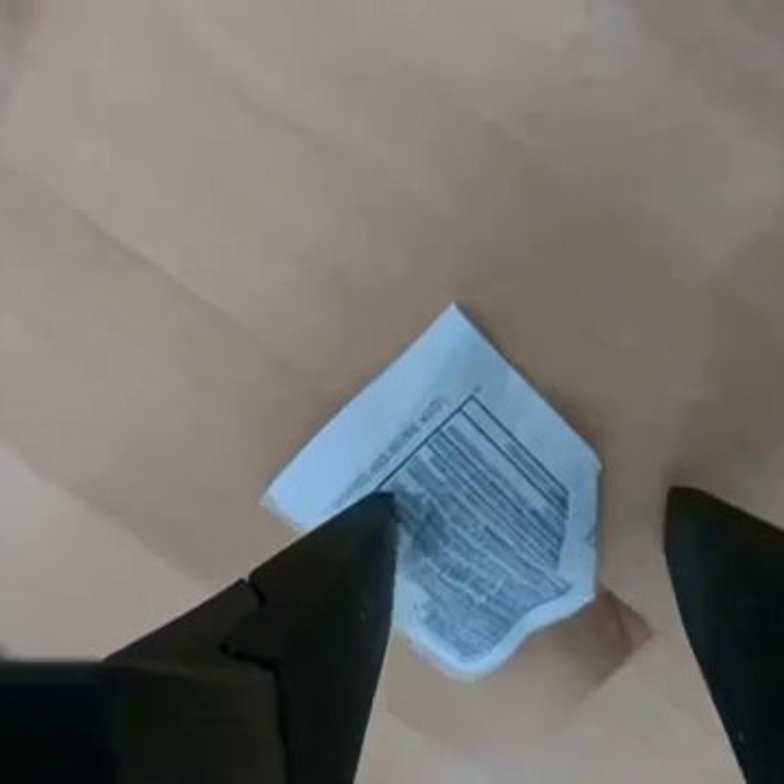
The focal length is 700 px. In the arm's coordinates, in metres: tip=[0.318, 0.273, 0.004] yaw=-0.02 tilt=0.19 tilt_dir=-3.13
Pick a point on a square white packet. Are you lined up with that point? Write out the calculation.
Square white packet: pixel (447, 491)
Spot straight below the gripper: (529, 508)
Error right in the image ≈ -0.013 m
Error up in the image ≈ 0.002 m
Image right, in the arm's axes = (cos(yaw), sin(yaw)) = (cos(-0.02), sin(-0.02)) = (1.000, -0.020)
Image up, in the arm's axes = (-sin(yaw), cos(yaw)) = (0.020, 1.000)
Move = error right × image right + error up × image up = -0.013 × (1.000, -0.020) + 0.002 × (0.020, 1.000) = (-0.013, 0.002) m
New position = tip + move = (0.318, 0.273) + (-0.013, 0.002) = (0.305, 0.275) m
Length of the move = √((-0.013)² + 0.002²) = 0.013 m
Lined up (within 0.02 m)? 0.013 < 0.02, so yes
